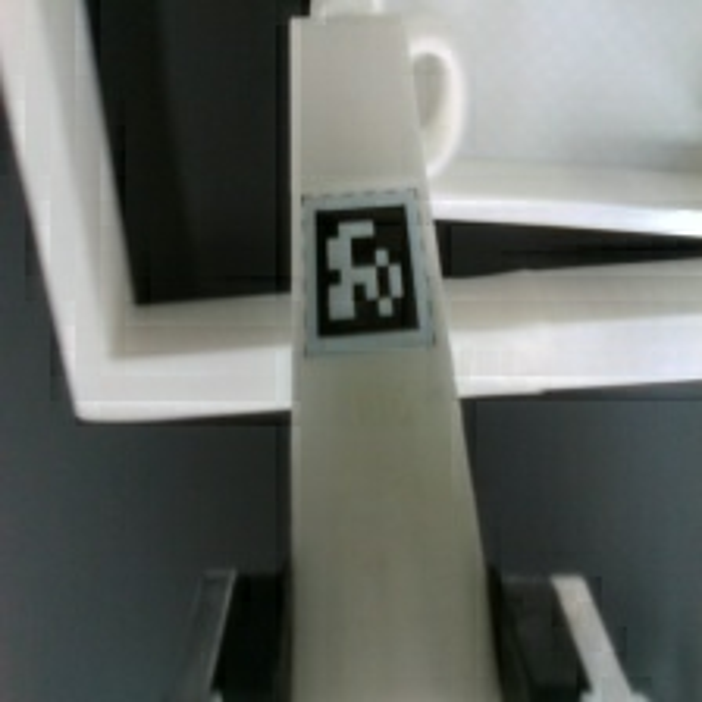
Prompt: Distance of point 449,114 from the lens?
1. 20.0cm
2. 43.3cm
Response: 1

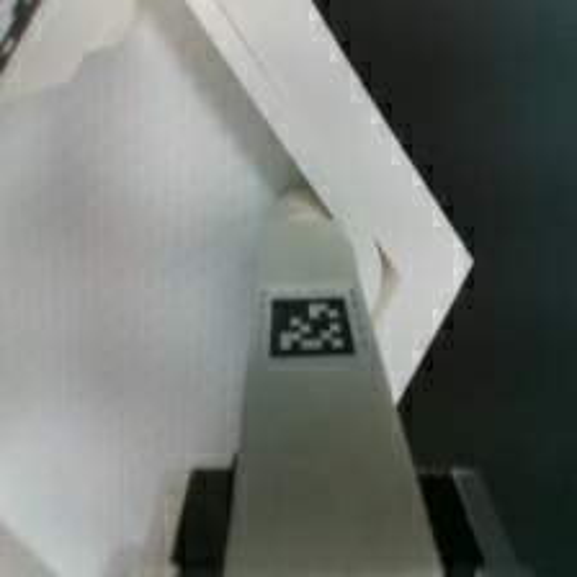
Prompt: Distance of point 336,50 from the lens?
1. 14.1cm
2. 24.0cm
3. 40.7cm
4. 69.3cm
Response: 1

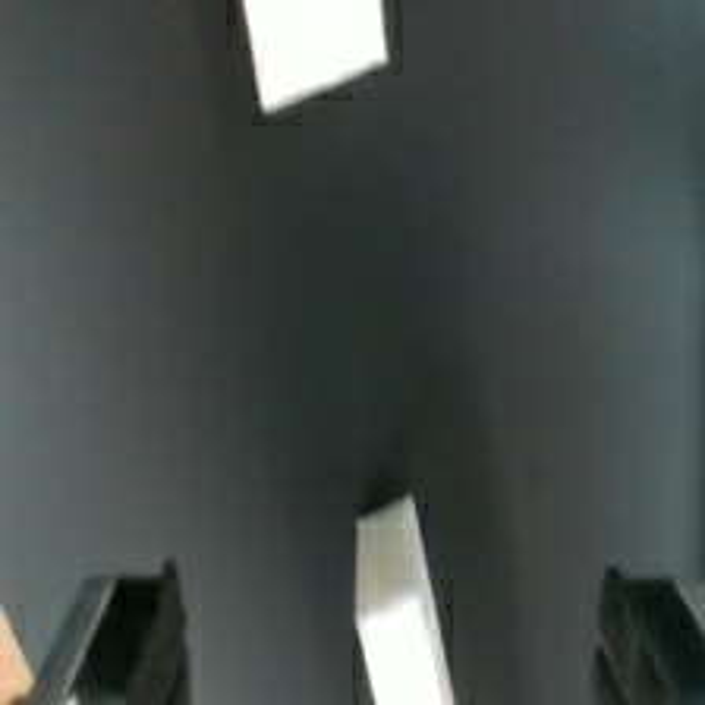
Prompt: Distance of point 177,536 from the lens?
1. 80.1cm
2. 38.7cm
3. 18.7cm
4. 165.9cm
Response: 3

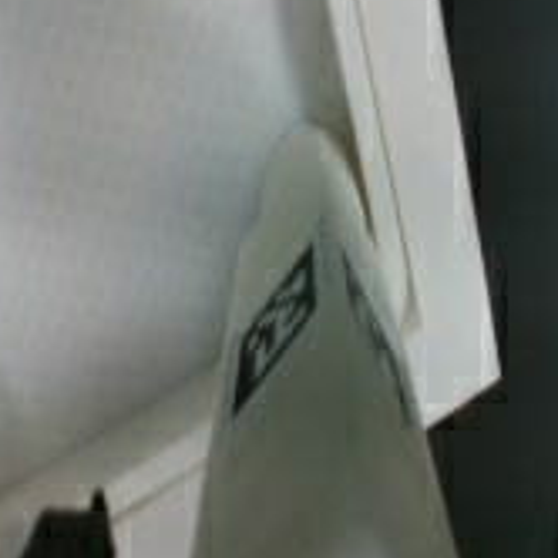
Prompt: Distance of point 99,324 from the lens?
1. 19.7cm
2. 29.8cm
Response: 1

